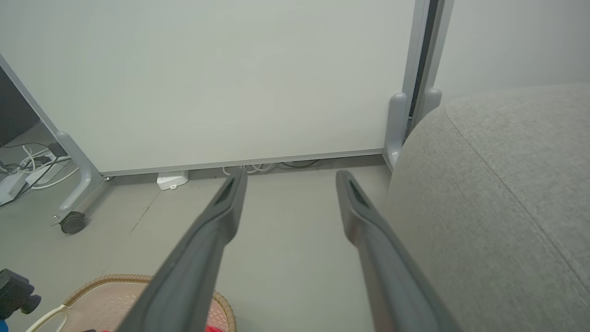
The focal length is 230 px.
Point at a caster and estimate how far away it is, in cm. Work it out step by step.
Pixel: (73, 223)
Edges: (72, 211), (72, 234)
Size in pixels = 234 − 211 = 23 px
True size ≈ 6.6 cm
Distance = focal length × true size / size in pixels = 230 × 6.6 / 23 = 66.0 cm
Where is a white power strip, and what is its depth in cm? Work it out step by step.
Pixel: (171, 180)
Edges: (156, 181), (188, 179)
Size in pixels = √((188 − 156)² + (181 − 179)²) = 32 px
True size ≈ 10.0 cm
Distance = focal length × true size / size in pixels = 230 × 10.0 / 32 = 71.9 cm
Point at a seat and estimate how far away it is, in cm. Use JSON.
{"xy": [498, 185], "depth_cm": 18.2}
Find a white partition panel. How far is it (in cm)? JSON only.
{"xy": [207, 83], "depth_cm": 53.8}
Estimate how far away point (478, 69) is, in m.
0.502
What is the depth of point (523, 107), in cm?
22.8
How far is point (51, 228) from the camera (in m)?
0.668
